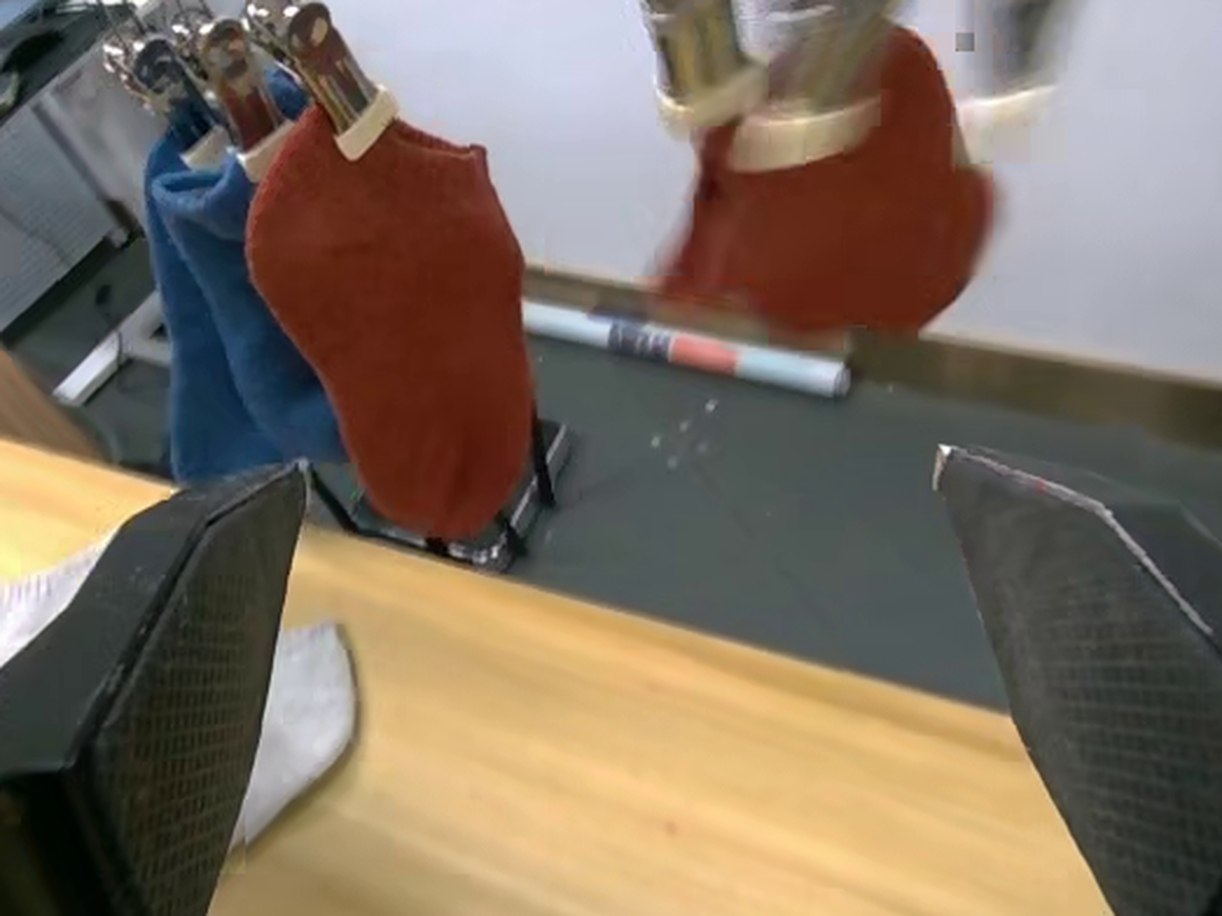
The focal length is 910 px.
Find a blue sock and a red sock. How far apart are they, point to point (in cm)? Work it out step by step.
Blue sock: at (204, 202), depth ≈ 28.5 cm
Red sock: at (386, 260), depth ≈ 29.1 cm
Difference in the image plane ≈ 5.9 cm
Depth difference = 29.1 − 28.5 = 0.6 cm
Total distance = √(difference in the image plane² + depth difference²) = √(5.9² + 0.6²) = 5.9 cm
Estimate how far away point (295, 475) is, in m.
0.10
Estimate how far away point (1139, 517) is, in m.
0.07
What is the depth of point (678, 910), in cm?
27.1
